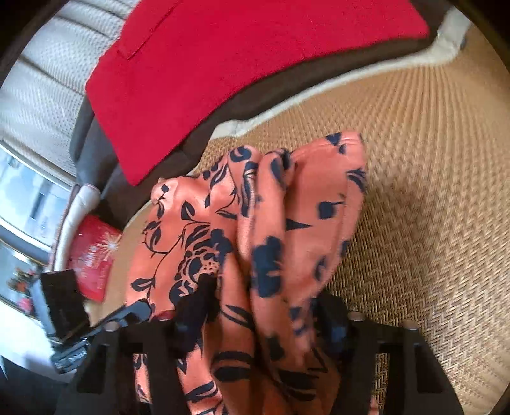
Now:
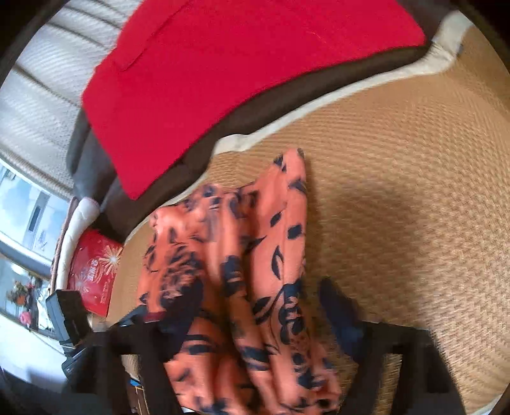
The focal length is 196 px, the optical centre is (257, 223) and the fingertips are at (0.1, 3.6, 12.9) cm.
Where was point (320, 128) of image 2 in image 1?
[315, 115]
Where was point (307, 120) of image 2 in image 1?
[302, 107]
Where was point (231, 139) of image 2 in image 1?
[229, 125]
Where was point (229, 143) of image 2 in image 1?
[226, 128]
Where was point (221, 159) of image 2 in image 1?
[216, 144]
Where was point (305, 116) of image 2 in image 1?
[302, 103]
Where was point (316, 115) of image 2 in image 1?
[312, 102]
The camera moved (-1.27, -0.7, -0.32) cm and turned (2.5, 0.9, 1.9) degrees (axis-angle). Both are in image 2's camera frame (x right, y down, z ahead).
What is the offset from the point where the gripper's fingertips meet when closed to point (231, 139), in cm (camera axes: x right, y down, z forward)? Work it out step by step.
In image 1: (229, 125)
Lens distortion: too large to triangulate
Depth by eye ≈ 30.1 cm
Right of the camera ≈ -4.2 cm
Down from the camera ≈ -13.8 cm
From the fingertips = (right, down, depth) − fingertips = (-4.2, -13.8, 30.1) − (0.1, 3.6, 12.9) = (-4.3, -17.4, 17.2) cm
Would closing now pinch that exact spot? no
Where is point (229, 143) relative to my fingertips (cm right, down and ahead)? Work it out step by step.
In image 1: (226, 128)
Lens distortion: small
Without the rotation = (226, 128) rotated by (-2.5, -0.9, -1.9) degrees = (221, 139)
Shift in x = 221 − 229 = -8 px, too small to triangulate
Depth by eye ≈ 29.9 cm
Right of the camera ≈ -4.5 cm
Down from the camera ≈ -13.2 cm
From the fingertips = (right, down, depth) − fingertips = (-4.5, -13.2, 29.9) − (0.1, 3.6, 12.9) = (-4.6, -16.8, 17.0) cm
Would closing now pinch that exact spot? no
